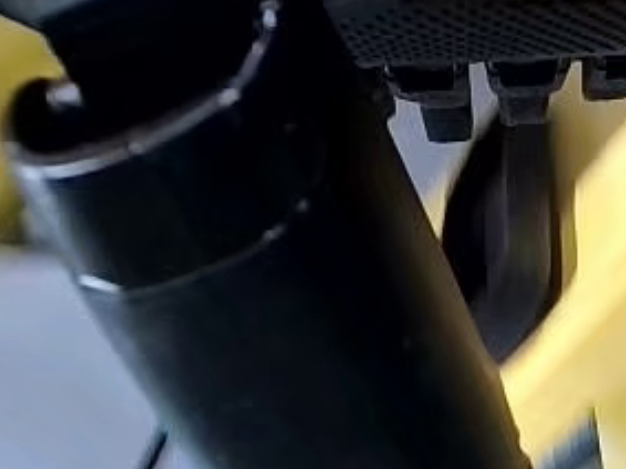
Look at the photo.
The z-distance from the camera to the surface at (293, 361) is 2.2 inches.
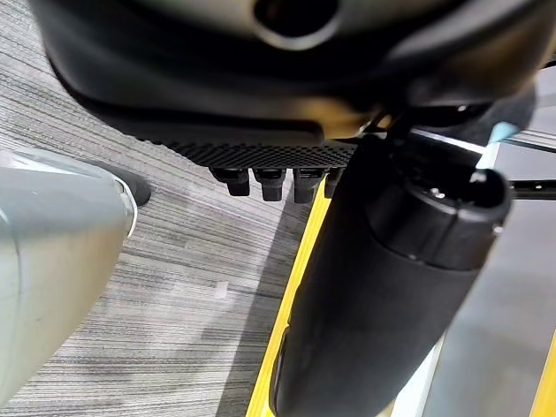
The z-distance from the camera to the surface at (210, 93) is 2.1 inches.
